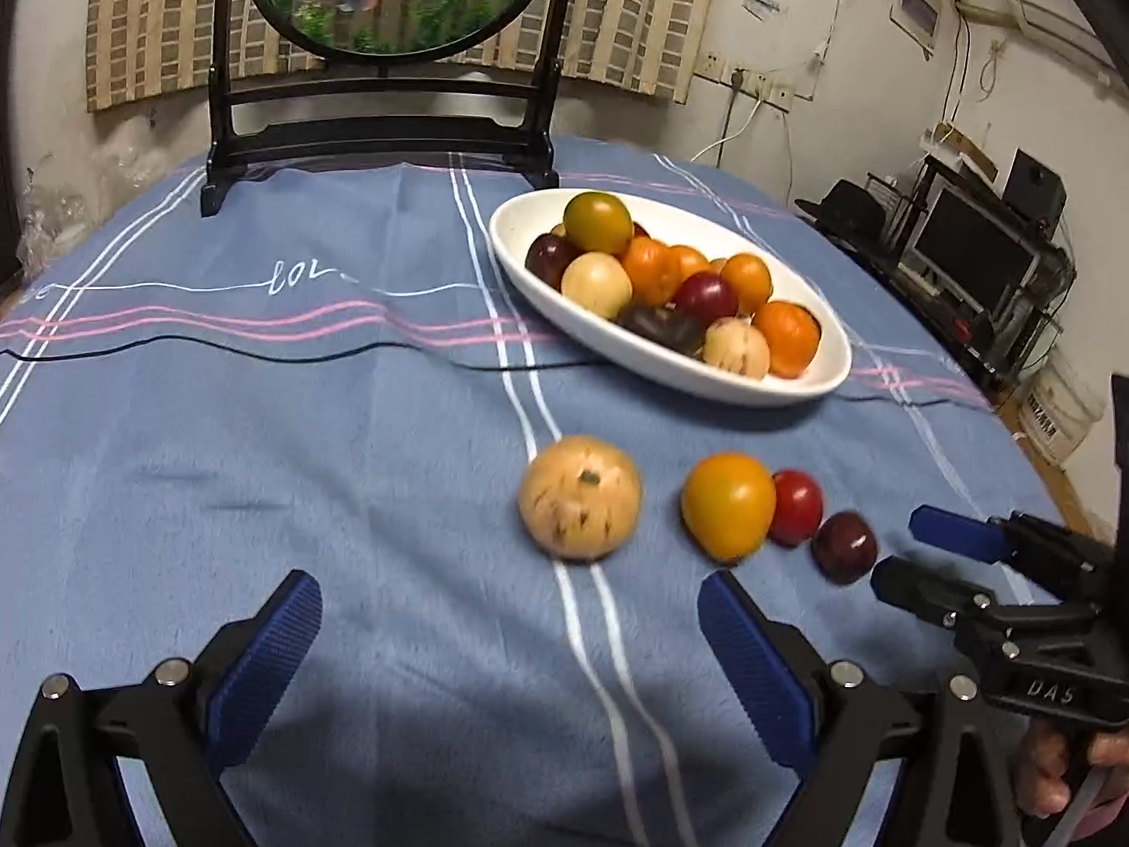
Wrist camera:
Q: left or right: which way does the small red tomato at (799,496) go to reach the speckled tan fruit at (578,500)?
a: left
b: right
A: a
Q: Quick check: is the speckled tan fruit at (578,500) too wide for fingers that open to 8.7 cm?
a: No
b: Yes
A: a
